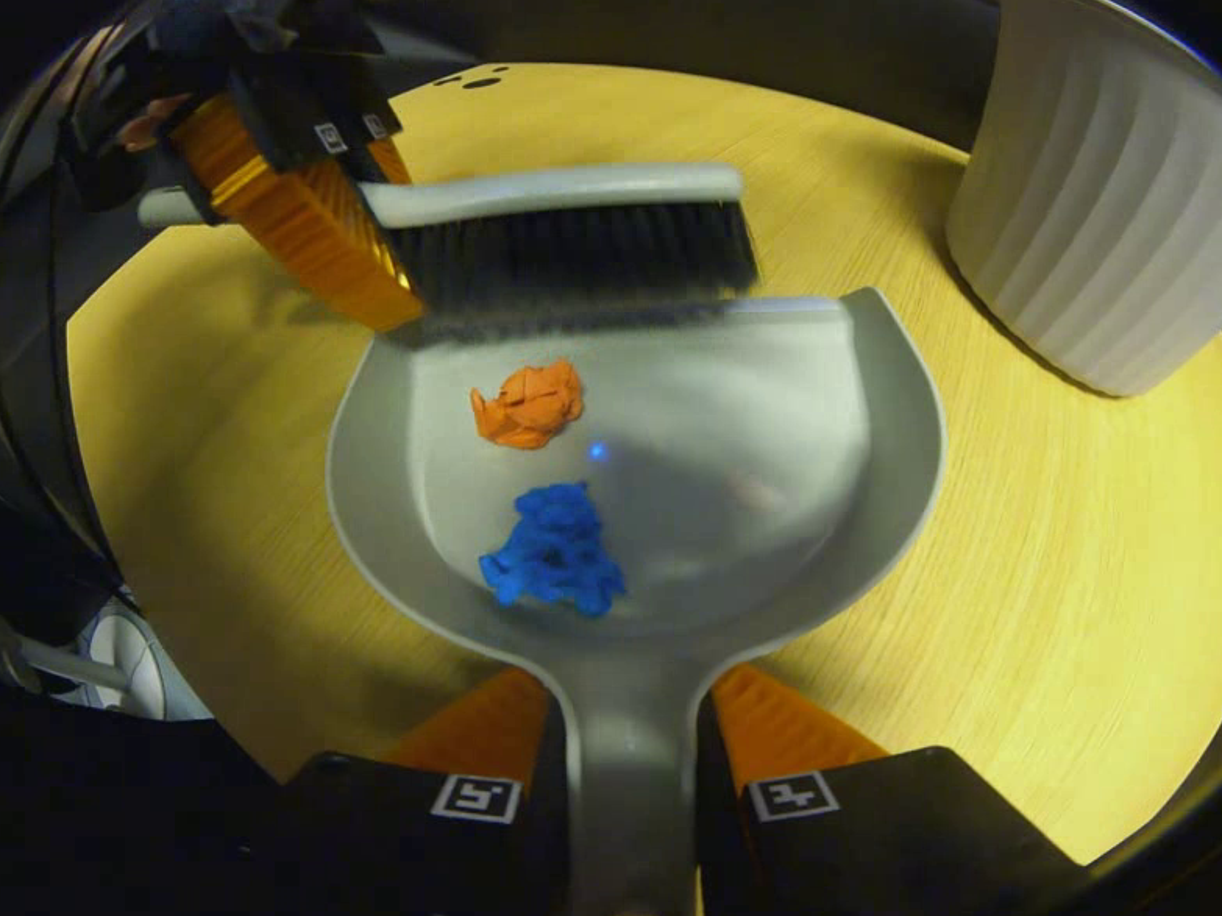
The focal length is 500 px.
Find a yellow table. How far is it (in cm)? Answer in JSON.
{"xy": [1029, 612], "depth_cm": 12.4}
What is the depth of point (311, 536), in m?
0.16
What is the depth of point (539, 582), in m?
0.14
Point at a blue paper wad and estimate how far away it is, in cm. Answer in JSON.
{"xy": [557, 568], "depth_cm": 14.5}
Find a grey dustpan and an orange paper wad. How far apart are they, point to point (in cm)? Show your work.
Grey dustpan: at (720, 487), depth ~ 15.7 cm
Orange paper wad: at (528, 404), depth ~ 16.7 cm
Difference across the image ~ 7.0 cm
Depth difference = 16.7 - 15.7 = 1.0 cm
Distance = sqrt(difference across the image**2 + depth difference**2) = sqrt(7.0**2 + 1.0**2) = 7.1 cm
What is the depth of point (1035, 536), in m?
0.14
